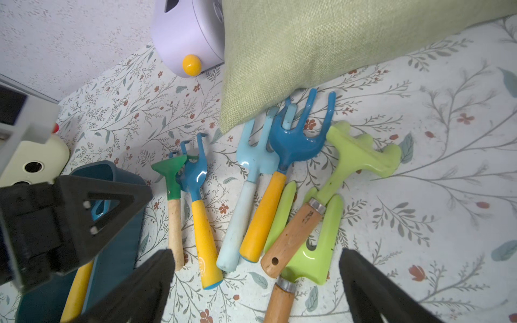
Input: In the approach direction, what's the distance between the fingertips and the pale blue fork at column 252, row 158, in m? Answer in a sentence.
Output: In the gripper's forward direction, the gap from the tips to the pale blue fork at column 252, row 158 measures 0.161 m.
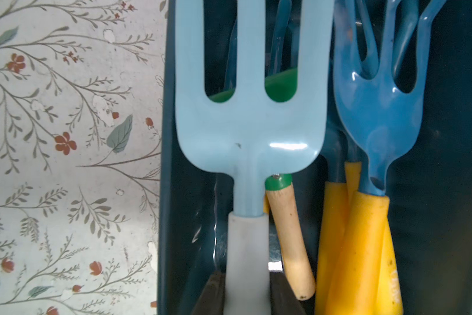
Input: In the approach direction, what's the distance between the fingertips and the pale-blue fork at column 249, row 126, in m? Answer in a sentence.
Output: In the gripper's forward direction, the gap from the tips to the pale-blue fork at column 249, row 126 measures 0.019 m.
